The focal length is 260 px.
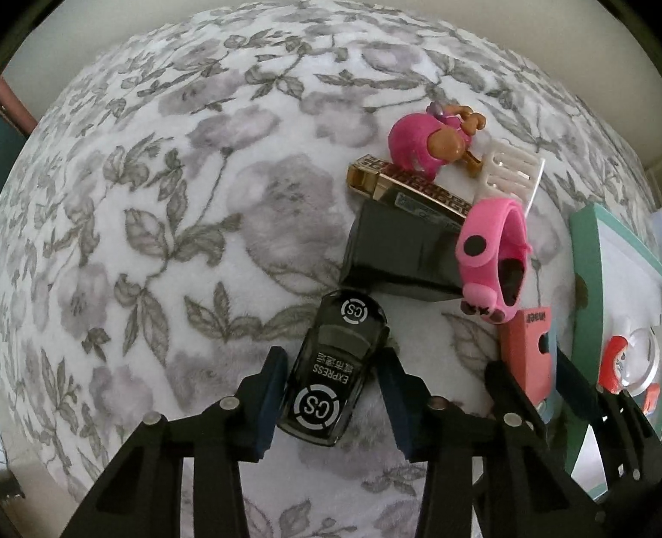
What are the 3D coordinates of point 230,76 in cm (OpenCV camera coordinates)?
(-8.5, -16.6, 16.9)

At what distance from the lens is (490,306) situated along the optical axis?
0.268ft

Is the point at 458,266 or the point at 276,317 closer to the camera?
the point at 458,266

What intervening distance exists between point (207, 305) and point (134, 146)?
160 millimetres

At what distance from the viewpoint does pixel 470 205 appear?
0.394 ft

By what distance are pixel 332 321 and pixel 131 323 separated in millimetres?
123

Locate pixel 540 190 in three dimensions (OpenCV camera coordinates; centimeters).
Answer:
(16.1, -6.4, 15.0)

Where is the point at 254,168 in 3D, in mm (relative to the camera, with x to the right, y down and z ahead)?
(-46, -62, 149)

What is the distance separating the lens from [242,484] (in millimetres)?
103

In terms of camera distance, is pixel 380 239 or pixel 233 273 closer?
pixel 380 239

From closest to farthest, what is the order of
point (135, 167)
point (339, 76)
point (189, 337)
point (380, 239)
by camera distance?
point (380, 239), point (189, 337), point (135, 167), point (339, 76)

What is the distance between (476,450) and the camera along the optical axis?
0.058 metres

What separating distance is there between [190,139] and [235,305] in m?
0.129

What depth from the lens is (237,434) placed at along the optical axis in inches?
2.51

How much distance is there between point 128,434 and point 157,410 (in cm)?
4.0

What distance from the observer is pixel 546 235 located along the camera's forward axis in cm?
14.1

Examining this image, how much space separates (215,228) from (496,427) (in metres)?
0.160

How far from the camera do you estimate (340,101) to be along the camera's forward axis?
0.164 m

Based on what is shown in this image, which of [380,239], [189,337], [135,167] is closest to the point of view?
[380,239]

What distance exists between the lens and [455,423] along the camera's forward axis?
64 mm

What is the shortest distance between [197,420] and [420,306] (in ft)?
0.370

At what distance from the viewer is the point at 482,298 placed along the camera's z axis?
0.082 meters

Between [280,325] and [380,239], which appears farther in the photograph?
[280,325]
